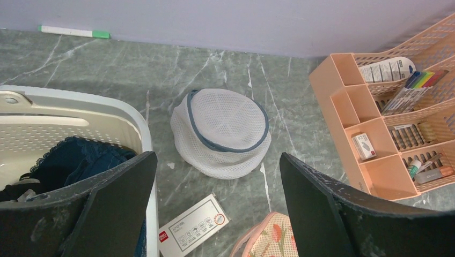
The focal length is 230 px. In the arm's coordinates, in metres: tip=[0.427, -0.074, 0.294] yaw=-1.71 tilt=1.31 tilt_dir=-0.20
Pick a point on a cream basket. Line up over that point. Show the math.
Cream basket: pixel (46, 115)
Where the gripper would land: (182, 203)
Gap right in the picture ≈ -0.167 m
Gap up in the picture ≈ 0.070 m
Picture right, in the arm's axes = (cos(yaw), sin(yaw)) = (cos(-1.71), sin(-1.71)) = (-0.139, -0.990)
Picture up, in the arm's axes = (-sin(yaw), cos(yaw)) = (0.990, -0.139)
Move = gap right · picture right + gap up · picture up = -0.167 · (-0.139, -0.990) + 0.070 · (0.990, -0.139) = (0.093, 0.156) m
New position = tip + move = (0.427, -0.074) + (0.093, 0.156) = (0.520, 0.082) m
Length of the move = √(0.093² + 0.156²) = 0.182 m
Lined up before moving (within 0.02 m)? 0.182 ≥ 0.02, so no
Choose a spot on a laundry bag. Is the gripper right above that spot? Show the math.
Laundry bag: pixel (218, 120)
Where the gripper would land: (182, 203)
Gap right in the picture ≈ 0.052 m
Gap up in the picture ≈ 0.150 m
Picture right, in the arm's axes = (cos(yaw), sin(yaw)) = (cos(-1.71), sin(-1.71)) = (-0.139, -0.990)
Picture up, in the arm's axes = (-sin(yaw), cos(yaw)) = (0.990, -0.139)
Move = gap right · picture right + gap up · picture up = 0.052 · (-0.139, -0.990) + 0.150 · (0.990, -0.139) = (0.141, -0.072) m
New position = tip + move = (0.427, -0.074) + (0.141, -0.072) = (0.568, -0.146) m
Length of the move = √(0.141² + (-0.072)²) = 0.158 m
Lined up (within 0.02 m)? 0.158 ≥ 0.02, so no
